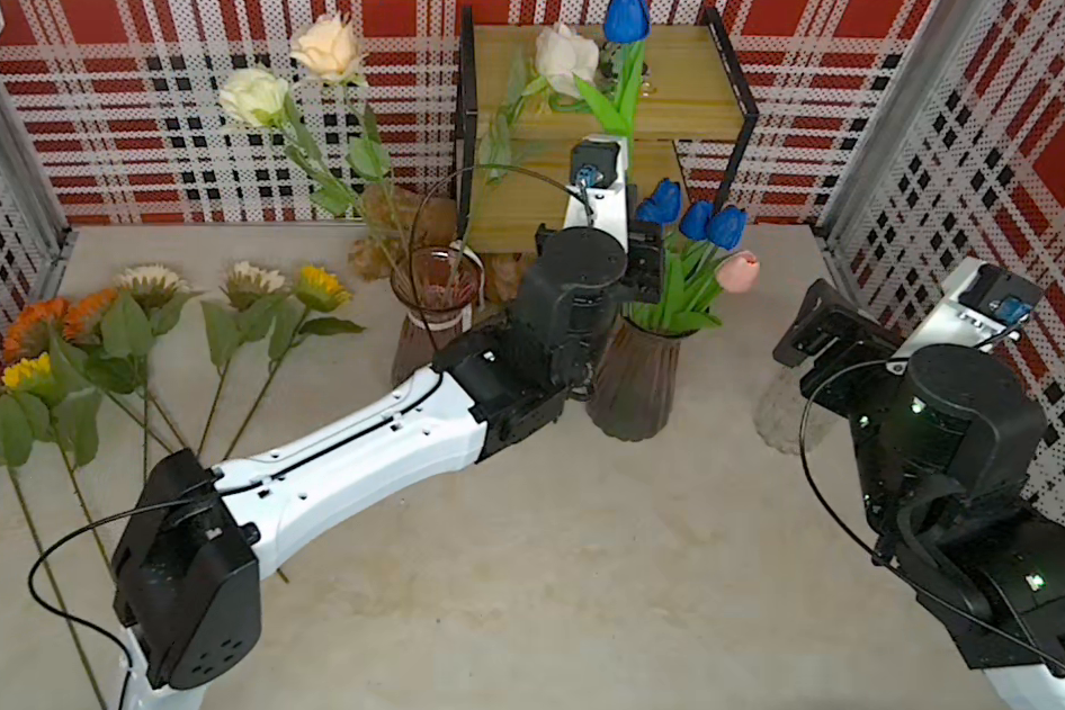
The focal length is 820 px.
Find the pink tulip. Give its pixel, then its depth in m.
(737, 273), 0.769 m
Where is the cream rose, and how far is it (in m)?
(331, 46), 0.780 m
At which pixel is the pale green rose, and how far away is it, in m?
(254, 95), 0.801 m
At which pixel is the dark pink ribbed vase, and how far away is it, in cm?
(637, 407), 96.1 cm
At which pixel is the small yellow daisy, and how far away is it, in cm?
(21, 369), 100.9 cm
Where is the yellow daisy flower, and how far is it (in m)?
(316, 288), 1.102 m
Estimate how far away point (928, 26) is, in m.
1.016
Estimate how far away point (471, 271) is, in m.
0.922
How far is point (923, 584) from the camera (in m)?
0.470
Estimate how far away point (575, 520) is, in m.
0.955
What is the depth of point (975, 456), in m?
0.447
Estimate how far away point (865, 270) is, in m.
1.219
